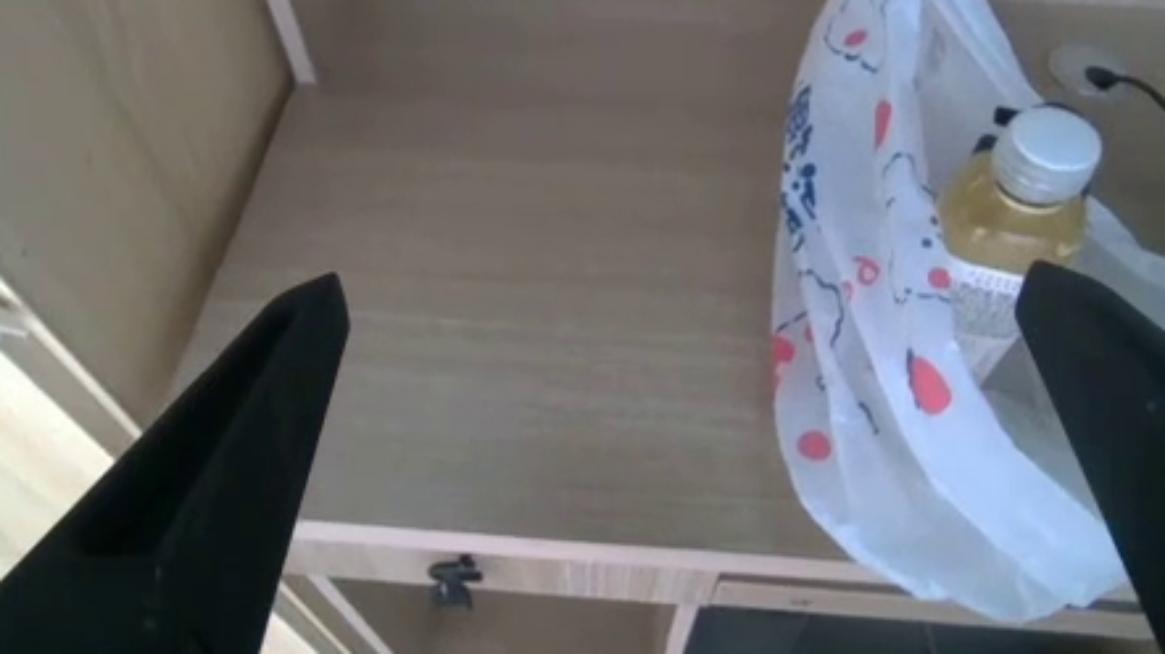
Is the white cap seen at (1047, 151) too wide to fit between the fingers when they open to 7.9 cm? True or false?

False

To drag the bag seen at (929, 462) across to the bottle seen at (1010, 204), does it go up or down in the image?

up

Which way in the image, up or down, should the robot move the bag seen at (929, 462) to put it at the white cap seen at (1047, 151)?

up

